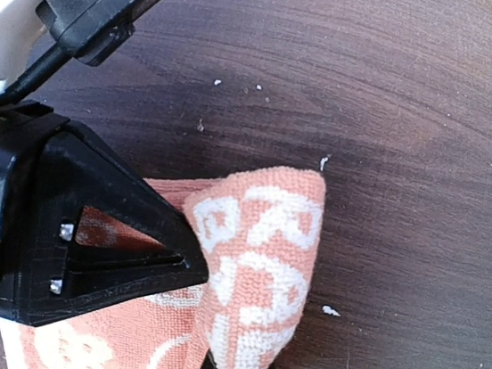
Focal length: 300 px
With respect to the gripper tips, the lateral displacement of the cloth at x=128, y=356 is 5 centimeters to the left.
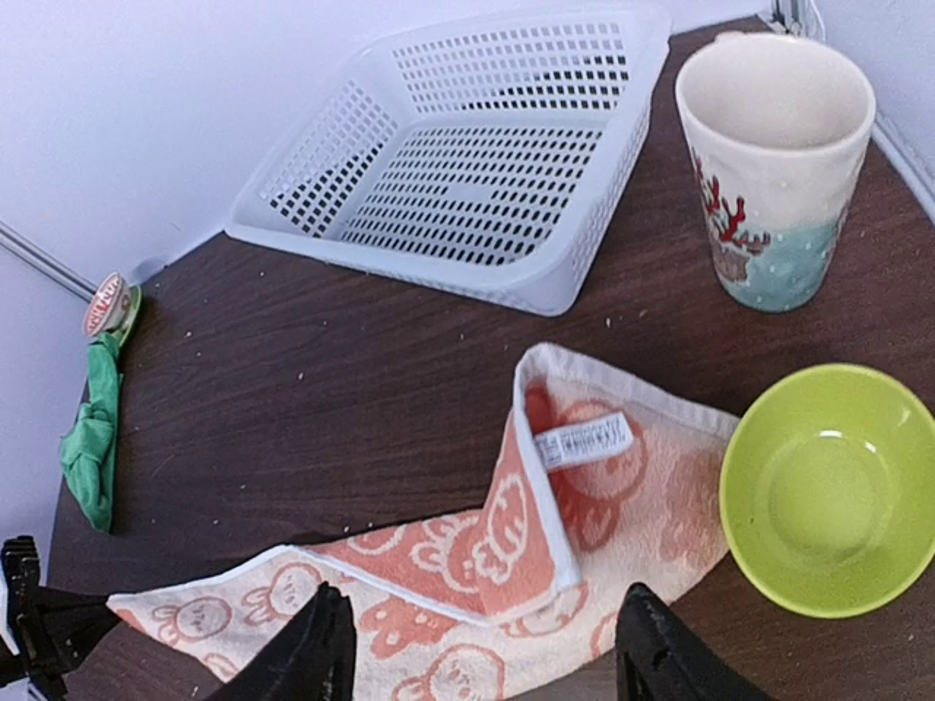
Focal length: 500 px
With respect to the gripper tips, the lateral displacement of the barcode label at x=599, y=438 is 5 centimeters to the right.
